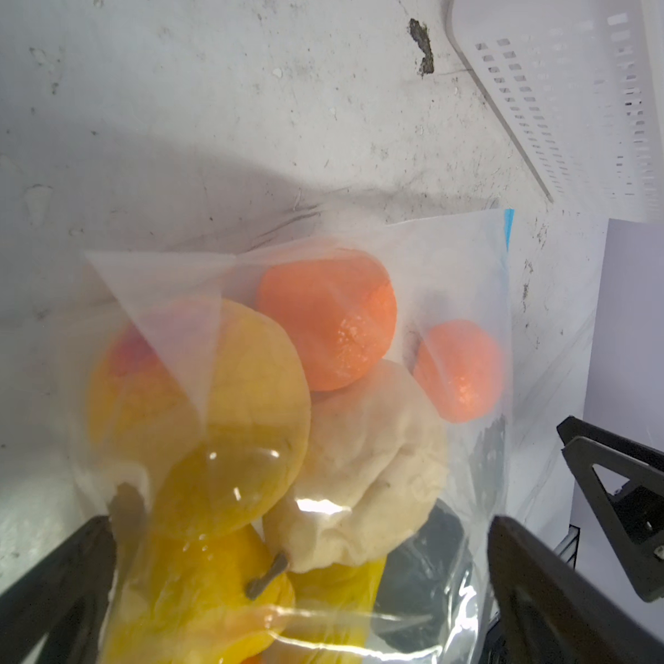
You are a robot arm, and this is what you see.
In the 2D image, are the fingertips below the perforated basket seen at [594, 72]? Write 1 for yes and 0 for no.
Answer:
1
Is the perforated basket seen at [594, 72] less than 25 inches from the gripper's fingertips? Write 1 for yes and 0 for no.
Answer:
1
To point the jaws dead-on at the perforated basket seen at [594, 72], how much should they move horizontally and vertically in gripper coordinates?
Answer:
right 6.5 inches, up 4.4 inches
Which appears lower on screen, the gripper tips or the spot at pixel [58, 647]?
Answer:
the spot at pixel [58, 647]
